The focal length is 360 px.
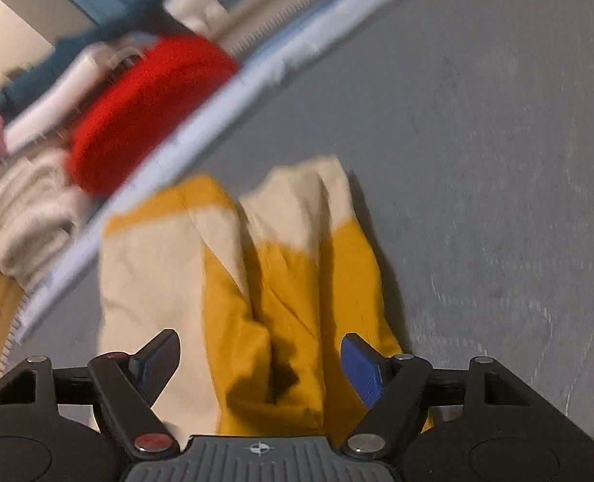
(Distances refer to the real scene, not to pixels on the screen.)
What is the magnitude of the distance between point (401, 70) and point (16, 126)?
1.233 m

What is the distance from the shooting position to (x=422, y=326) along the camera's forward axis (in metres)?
0.269

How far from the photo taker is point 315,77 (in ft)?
2.255

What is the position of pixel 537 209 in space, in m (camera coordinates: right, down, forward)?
(0.203, -0.028, 0.255)

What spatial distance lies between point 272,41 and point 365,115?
678mm

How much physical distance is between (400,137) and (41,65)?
1227 millimetres

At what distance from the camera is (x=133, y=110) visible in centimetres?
87.6

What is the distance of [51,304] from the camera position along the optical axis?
92.6cm

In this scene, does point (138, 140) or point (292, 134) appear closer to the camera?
point (292, 134)

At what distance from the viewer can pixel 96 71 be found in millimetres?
872

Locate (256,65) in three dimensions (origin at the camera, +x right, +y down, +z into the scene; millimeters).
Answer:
(-101, -477, 897)

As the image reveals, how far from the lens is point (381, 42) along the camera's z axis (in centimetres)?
61.2

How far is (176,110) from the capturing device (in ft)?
3.018

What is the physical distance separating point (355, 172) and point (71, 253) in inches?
37.71

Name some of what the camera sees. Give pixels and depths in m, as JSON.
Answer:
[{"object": "red blanket", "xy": [148, 108], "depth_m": 0.889}]

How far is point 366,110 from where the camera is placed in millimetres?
503

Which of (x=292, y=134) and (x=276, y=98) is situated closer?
(x=292, y=134)

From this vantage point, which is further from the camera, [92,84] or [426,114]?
[92,84]
